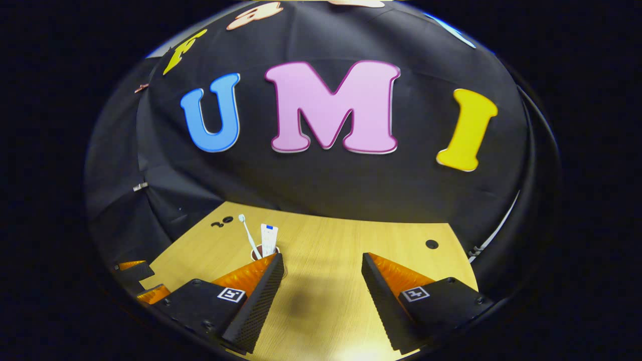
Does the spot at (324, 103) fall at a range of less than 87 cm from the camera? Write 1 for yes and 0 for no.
1
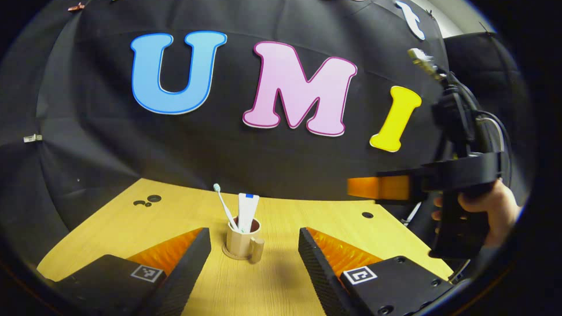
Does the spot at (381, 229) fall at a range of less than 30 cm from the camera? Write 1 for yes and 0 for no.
0
